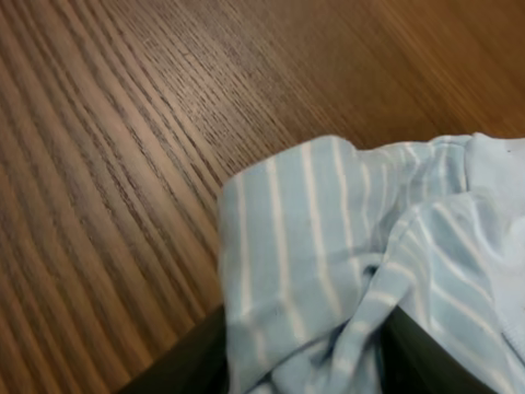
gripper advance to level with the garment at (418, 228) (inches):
1
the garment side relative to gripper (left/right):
right
